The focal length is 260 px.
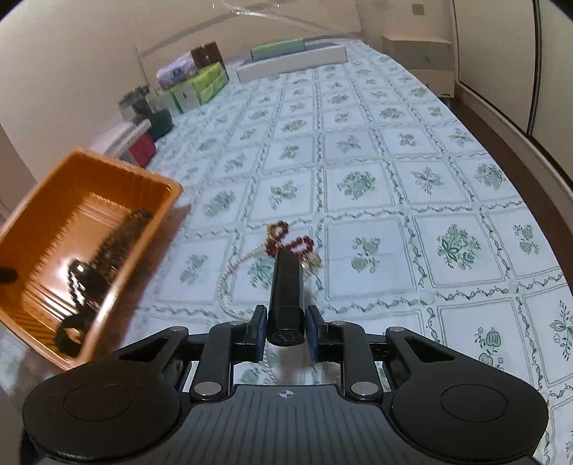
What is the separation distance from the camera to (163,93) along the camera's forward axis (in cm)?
69.1

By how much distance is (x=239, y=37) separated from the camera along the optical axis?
54.53 inches

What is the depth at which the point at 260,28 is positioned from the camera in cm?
133.3

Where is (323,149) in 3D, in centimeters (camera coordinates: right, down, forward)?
(5.6, -14.2, 36.9)

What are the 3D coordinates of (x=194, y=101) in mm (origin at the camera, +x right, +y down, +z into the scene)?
(-282, -450, 707)

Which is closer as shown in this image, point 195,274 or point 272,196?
point 195,274

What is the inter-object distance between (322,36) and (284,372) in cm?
187.7

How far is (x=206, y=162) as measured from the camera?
0.44m

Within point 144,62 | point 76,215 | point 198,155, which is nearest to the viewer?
point 76,215

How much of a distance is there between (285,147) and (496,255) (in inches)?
12.87

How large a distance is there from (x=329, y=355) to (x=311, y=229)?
0.629ft

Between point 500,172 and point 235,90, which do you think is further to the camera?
point 235,90

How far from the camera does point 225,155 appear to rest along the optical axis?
0.44m

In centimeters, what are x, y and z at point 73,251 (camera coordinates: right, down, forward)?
(-29.9, 0.8, 29.0)

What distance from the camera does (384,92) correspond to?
18.69 inches

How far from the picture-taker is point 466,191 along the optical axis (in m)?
0.25

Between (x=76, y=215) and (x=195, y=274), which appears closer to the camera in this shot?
(x=195, y=274)

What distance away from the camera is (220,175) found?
39.2 cm

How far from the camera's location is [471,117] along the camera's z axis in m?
1.25

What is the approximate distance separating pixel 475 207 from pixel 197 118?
0.66 metres

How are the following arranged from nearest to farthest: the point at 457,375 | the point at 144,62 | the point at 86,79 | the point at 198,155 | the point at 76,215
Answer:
the point at 457,375 → the point at 76,215 → the point at 198,155 → the point at 86,79 → the point at 144,62

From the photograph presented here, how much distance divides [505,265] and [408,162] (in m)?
0.18

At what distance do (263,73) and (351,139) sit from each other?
0.57 meters
